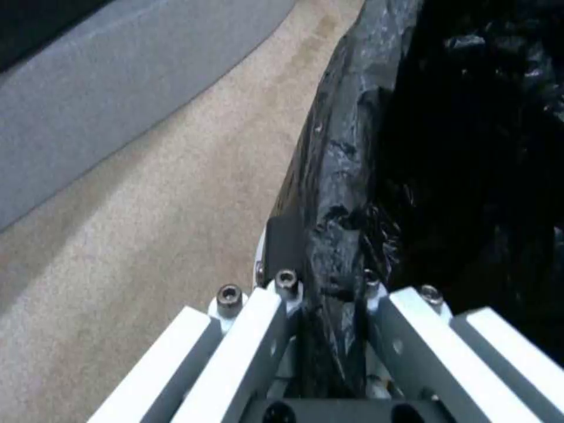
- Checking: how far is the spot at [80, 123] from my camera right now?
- 44.6 cm
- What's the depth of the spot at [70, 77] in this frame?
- 39.9 cm
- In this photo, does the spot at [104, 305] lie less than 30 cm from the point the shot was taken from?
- no
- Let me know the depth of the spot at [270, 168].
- 57.4 cm
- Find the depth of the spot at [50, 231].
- 45.4 cm
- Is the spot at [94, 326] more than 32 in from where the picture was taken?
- no
